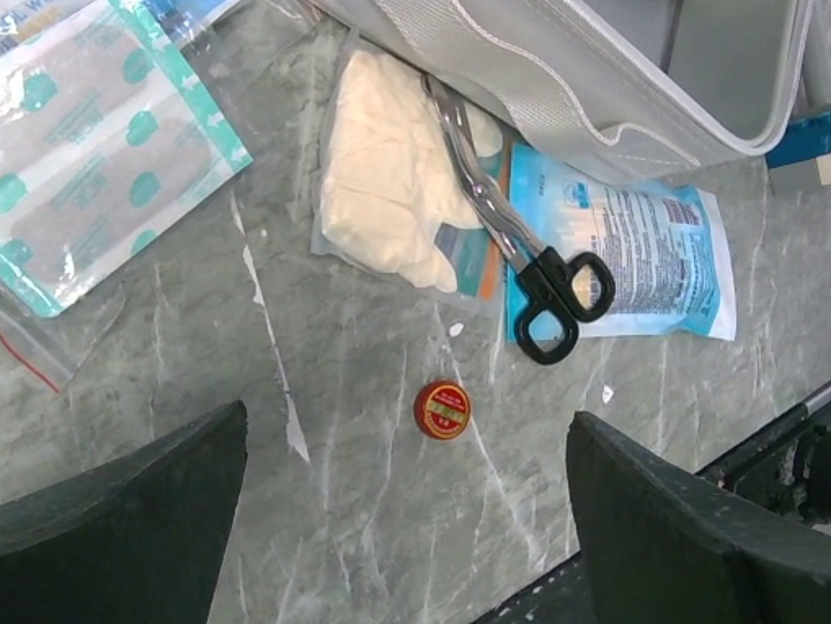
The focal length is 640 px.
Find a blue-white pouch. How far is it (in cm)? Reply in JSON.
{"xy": [629, 252], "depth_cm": 33.9}
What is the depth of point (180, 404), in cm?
22.7
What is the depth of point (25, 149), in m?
0.188
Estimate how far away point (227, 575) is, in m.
0.236
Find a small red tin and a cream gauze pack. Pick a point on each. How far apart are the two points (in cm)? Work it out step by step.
Small red tin: at (443, 410), depth ≈ 28.0 cm
Cream gauze pack: at (384, 170), depth ≈ 25.9 cm
Difference in the image plane ≈ 10.2 cm
Depth difference = 28.0 − 25.9 = 2.1 cm
Total distance = √(difference in the image plane² + depth difference²) = √(10.2² + 2.1²) = 10.4 cm
